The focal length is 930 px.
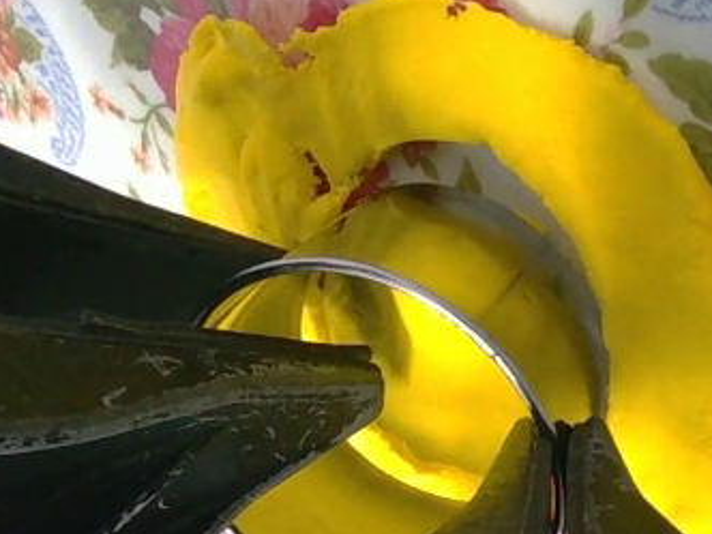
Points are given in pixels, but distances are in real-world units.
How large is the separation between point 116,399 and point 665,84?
0.283 ft

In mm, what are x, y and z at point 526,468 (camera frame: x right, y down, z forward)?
(21, 25, 114)

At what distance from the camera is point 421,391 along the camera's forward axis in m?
0.18

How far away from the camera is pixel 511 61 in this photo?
5.63 inches

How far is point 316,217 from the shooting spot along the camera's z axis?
18.0 cm

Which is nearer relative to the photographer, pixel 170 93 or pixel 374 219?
pixel 374 219

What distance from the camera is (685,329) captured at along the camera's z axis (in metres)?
0.14

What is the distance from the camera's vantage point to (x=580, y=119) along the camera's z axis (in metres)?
0.14

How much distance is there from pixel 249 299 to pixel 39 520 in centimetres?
5.4

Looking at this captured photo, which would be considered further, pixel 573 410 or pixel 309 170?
pixel 309 170

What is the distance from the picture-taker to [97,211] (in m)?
0.15

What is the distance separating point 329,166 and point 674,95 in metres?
0.07

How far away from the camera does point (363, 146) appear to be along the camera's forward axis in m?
0.17

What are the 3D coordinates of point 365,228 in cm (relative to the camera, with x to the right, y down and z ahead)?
(0.2, -0.7, 16.9)

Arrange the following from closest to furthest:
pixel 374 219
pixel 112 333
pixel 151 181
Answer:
pixel 112 333
pixel 374 219
pixel 151 181

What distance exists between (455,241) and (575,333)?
0.03m

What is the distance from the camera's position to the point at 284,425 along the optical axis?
5.93 inches

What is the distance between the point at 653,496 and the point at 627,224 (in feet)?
0.16

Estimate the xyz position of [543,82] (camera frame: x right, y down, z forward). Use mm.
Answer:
(29, -28, 141)

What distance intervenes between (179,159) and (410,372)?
0.07 m

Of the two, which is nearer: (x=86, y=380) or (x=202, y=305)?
(x=86, y=380)

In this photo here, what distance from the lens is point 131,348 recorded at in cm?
12.4

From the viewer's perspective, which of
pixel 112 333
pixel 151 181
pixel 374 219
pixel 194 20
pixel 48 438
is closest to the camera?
pixel 48 438
